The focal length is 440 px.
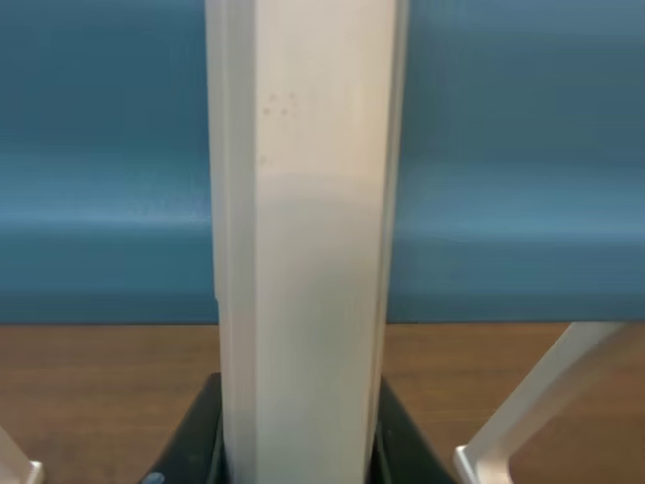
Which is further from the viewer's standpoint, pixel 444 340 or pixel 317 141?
pixel 444 340

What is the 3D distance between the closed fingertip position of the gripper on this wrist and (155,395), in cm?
27.2

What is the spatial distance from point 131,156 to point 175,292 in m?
0.026

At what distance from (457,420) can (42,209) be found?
1.100ft

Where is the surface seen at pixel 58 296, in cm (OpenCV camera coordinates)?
(-4.8, 1.0, 7.7)

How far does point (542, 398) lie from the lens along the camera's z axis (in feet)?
0.693

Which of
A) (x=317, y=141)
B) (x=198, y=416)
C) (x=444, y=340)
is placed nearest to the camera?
(x=317, y=141)

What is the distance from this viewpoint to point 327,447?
0.069 meters

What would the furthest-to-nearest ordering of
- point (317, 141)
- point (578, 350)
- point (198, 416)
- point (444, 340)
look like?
1. point (444, 340)
2. point (578, 350)
3. point (198, 416)
4. point (317, 141)

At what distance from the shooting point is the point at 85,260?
7.6cm

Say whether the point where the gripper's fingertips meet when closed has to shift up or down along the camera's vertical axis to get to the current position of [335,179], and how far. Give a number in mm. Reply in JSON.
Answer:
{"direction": "up", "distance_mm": 44}

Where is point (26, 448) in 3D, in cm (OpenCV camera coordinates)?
(-19.6, 13.6, 27.6)

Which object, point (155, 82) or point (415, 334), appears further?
point (415, 334)

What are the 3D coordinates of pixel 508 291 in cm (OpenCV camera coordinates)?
(3.7, 1.0, 9.0)

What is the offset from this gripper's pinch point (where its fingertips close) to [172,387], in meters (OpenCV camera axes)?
(-0.111, 0.078, 0.238)

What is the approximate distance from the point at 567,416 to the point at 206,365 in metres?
0.290

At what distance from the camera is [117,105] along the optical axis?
0.248 feet

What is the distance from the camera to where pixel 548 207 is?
0.089 metres

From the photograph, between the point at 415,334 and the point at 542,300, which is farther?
the point at 415,334

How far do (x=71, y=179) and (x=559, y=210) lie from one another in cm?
9.3

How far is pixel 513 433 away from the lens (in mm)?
245

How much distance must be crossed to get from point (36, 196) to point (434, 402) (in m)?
0.337

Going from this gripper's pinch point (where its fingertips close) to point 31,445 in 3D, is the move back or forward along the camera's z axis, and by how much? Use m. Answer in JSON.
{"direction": "forward", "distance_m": 0.181}

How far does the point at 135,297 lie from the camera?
0.258 feet

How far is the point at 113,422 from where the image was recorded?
301 mm

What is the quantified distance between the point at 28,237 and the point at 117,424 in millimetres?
277

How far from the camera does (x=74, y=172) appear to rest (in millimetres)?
77
